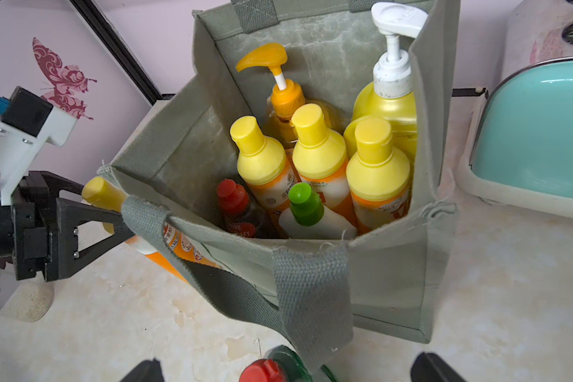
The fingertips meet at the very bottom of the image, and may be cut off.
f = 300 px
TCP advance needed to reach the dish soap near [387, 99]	216 mm.
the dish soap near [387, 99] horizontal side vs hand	Right.
